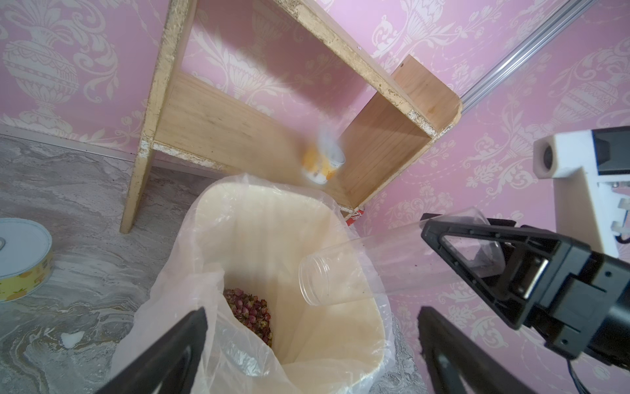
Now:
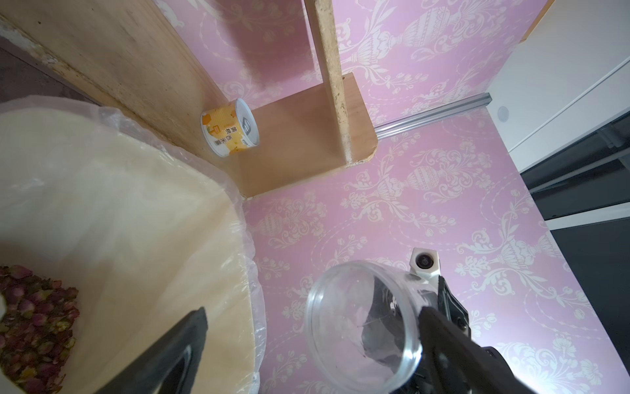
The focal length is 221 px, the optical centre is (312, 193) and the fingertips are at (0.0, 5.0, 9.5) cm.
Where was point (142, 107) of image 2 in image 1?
[264, 172]
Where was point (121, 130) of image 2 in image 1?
[250, 183]
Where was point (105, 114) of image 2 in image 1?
[241, 177]
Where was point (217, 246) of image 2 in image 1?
[330, 245]
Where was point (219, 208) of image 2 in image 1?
[324, 217]
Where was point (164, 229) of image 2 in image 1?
[296, 245]
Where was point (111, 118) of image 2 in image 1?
[244, 178]
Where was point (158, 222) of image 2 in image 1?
[291, 241]
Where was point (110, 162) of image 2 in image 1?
[251, 204]
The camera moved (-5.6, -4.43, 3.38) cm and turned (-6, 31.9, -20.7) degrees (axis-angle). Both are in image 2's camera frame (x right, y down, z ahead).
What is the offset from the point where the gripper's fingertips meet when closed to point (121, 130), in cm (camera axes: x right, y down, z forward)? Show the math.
Same point in image 1: (250, 183)
Lens distortion: small, but non-square pixels can throw off triangulation
Estimated depth ≈ 14.9 cm
Right of the camera ≈ -12.9 cm
Down from the camera ≈ -4.0 cm
Offset = (right, down, depth) − fingertips = (-12.9, -4.0, 14.9) − (0.0, 5.0, 9.5) = (-12.9, -9.0, 5.4) cm
Is that point where the fingertips would close? no
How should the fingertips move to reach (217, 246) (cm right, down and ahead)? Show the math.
Same point in image 1: (330, 245)
Lens distortion: small
Without the rotation = (330, 245) rotated by (6, -31.9, 20.7) degrees = (183, 206)
Shift in y = 206 − 246 = -40 px
Pixels from centre = 206 − 193 = 13 px
Depth = (focal length × move down − pixels from centre × move ahead) / shift = (221 × (-4.43) − 13 × 3.38) / (-40) = (-979.03 − 43.94) / (-40) = -1022.97 / (-40) = 25.6 cm
Right of the camera ≈ -10.9 cm
Down from the camera ≈ 5.7 cm
Offset = (right, down, depth) − fingertips = (-10.9, 5.7, 25.6) − (0.0, 5.0, 9.5) = (-10.9, 0.7, 16.1) cm
Is that point where the fingertips would close? no
